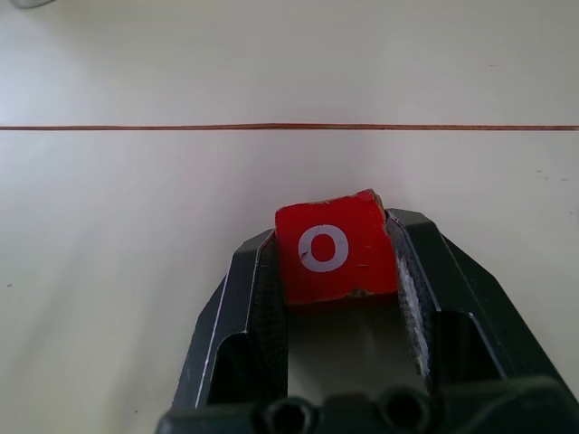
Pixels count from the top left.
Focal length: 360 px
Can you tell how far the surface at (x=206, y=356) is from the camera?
About 6.2 cm.

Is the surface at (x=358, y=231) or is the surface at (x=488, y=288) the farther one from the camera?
Looks like the surface at (x=358, y=231).

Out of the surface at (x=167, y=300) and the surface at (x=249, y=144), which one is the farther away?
Probably the surface at (x=249, y=144).

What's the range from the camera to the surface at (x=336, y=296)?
About 9.1 cm from the camera.

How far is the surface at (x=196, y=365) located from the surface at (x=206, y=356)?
roughly 0.2 cm

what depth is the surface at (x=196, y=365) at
6.2 cm.

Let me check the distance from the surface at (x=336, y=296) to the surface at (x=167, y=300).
Just about 5.1 cm.

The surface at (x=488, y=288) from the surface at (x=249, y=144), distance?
It comes to 10.1 cm.

